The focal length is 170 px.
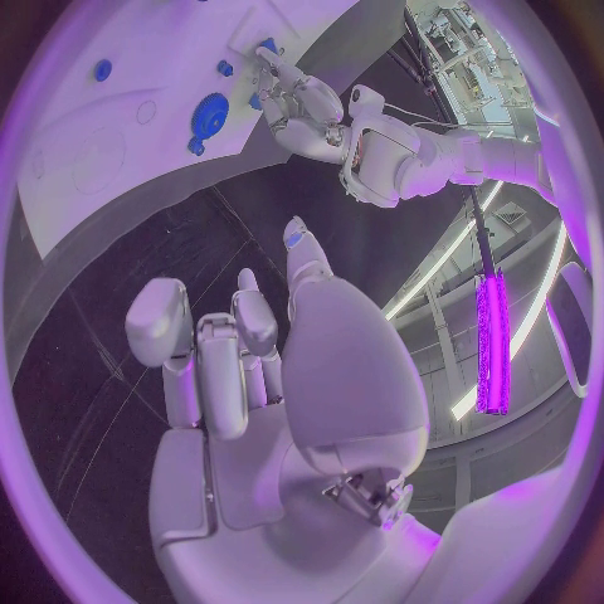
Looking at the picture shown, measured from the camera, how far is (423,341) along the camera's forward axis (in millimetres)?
2340

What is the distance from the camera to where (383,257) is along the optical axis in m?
1.098

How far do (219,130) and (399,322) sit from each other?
10.599 feet

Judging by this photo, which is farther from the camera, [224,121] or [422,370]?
[422,370]

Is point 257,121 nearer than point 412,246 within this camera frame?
Yes

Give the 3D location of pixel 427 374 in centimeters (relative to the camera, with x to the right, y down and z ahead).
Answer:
(212.8, 95.2, 219.6)

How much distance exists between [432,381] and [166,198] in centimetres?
324.6

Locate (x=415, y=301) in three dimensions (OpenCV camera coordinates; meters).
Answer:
(2.078, -0.004, 2.541)

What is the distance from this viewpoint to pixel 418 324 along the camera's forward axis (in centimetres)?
248.2

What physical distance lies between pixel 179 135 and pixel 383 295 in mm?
1372

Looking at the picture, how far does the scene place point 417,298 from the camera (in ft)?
8.276

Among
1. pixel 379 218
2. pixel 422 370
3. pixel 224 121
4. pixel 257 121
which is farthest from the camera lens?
pixel 422 370

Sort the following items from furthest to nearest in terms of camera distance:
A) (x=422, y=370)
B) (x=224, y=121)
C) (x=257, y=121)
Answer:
(x=422, y=370) → (x=257, y=121) → (x=224, y=121)

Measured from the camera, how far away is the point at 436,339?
7.179 ft

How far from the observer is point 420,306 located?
8.154ft

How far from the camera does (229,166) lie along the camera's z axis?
0.345 m

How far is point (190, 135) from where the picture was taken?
0.172 meters

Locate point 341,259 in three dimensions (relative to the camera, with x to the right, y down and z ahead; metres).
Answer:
(0.300, -0.224, 1.101)

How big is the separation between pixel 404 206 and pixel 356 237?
15.44 inches

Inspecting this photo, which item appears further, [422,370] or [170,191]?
[422,370]

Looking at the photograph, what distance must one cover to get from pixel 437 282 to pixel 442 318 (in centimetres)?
86.0

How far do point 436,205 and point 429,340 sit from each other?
207.1 cm

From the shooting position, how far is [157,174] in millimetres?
170
